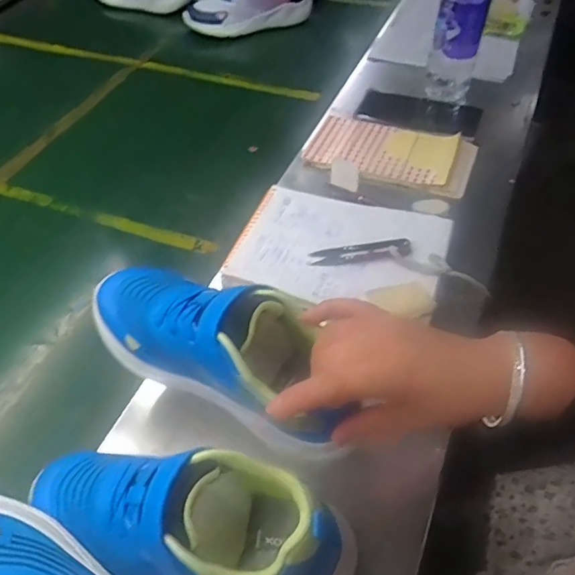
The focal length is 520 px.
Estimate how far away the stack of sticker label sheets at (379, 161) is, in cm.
64.6
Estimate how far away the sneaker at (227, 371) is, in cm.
37.2
